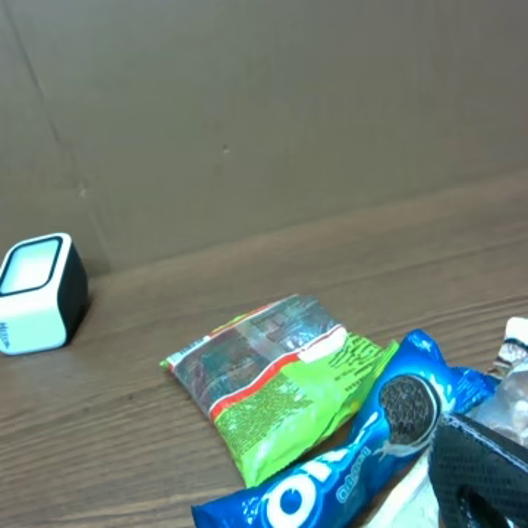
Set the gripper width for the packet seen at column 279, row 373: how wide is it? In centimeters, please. Somewhere near 12.0cm.
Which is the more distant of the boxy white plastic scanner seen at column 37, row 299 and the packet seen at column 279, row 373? The boxy white plastic scanner, it's more distant.
